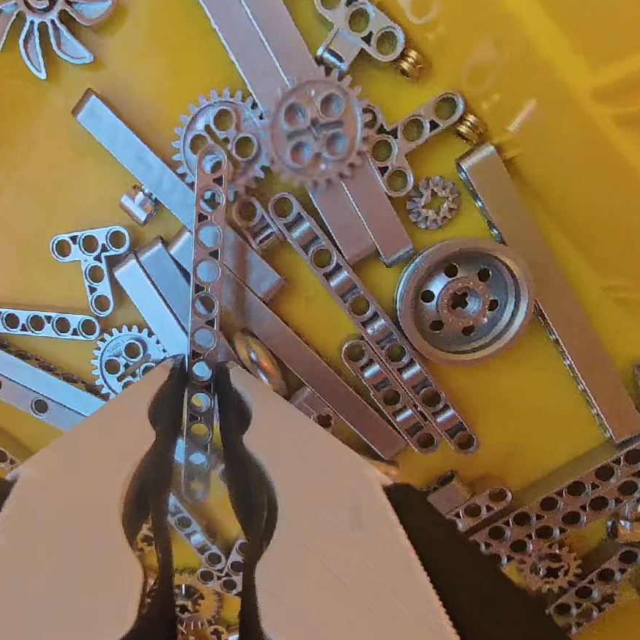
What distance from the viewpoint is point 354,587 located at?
7.5 centimetres

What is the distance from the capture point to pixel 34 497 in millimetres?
82

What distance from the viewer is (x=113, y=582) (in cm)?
6.9

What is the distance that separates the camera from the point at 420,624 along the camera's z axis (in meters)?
0.071

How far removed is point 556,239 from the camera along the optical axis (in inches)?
6.61

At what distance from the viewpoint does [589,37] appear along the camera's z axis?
107mm

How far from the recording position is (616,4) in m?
0.098
